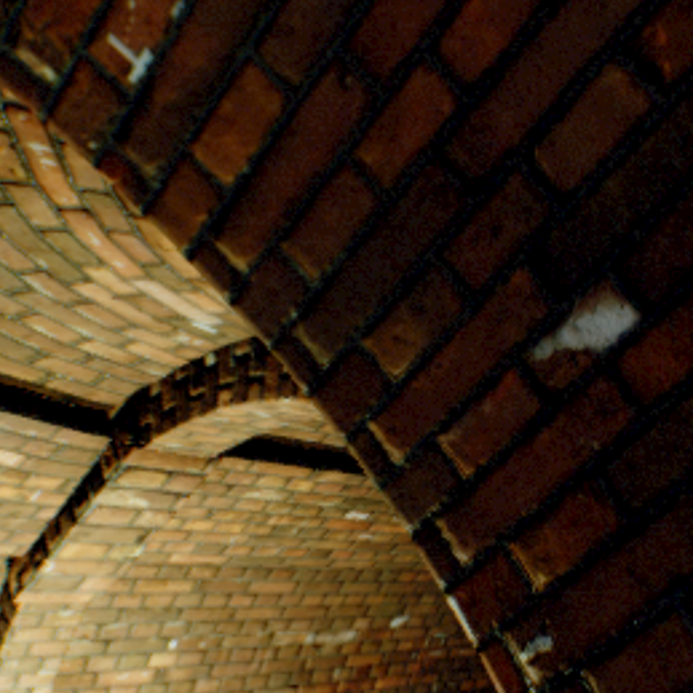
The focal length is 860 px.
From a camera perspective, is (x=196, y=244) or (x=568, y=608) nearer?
(x=568, y=608)

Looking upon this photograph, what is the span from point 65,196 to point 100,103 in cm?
120

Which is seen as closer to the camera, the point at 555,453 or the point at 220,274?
the point at 555,453

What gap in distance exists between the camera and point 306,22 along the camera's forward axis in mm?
1082

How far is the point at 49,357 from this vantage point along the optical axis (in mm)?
3128

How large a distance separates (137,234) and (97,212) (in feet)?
0.33

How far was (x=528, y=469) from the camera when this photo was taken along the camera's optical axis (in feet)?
3.23

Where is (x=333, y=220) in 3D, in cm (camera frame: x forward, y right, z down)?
(112, -1, -15)

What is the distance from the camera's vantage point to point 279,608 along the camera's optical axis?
4937 mm

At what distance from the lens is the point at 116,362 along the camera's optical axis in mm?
3181

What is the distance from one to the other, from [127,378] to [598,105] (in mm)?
2614

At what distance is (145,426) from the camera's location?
3.33 meters

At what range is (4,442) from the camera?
3.28 metres

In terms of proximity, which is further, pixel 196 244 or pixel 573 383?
pixel 196 244

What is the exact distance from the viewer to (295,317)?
46.5 inches

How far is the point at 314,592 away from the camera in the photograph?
5014 mm

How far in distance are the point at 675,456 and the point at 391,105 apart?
1.71 ft

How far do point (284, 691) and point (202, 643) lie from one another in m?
0.75

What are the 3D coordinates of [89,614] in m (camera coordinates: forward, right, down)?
(4.32, -1.18, 1.30)

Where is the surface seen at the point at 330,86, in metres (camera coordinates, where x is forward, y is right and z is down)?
(1.09, -0.01, -0.30)

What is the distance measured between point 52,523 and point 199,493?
1.83ft

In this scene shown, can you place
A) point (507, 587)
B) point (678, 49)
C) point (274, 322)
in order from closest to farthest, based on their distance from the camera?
1. point (678, 49)
2. point (507, 587)
3. point (274, 322)

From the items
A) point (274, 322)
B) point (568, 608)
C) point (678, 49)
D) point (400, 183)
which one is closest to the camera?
point (678, 49)
